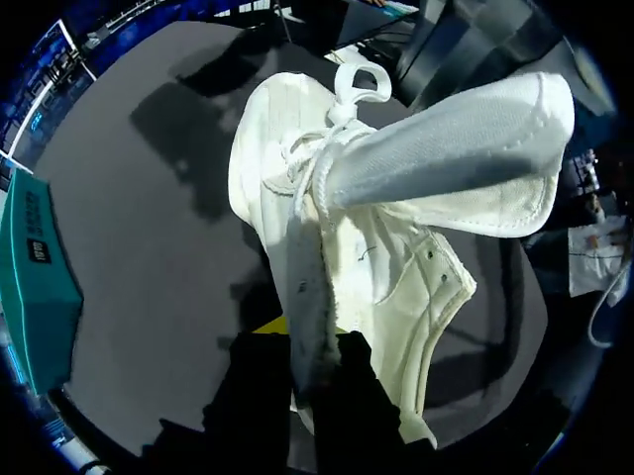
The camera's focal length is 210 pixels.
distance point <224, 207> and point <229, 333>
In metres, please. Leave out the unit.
0.147
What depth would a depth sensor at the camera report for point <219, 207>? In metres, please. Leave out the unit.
0.229
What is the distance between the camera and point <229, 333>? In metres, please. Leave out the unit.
0.207
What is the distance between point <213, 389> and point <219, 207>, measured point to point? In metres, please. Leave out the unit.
0.229
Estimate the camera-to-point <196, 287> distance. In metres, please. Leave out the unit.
0.210
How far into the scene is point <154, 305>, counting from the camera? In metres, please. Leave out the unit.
0.198
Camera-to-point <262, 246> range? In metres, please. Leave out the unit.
0.228
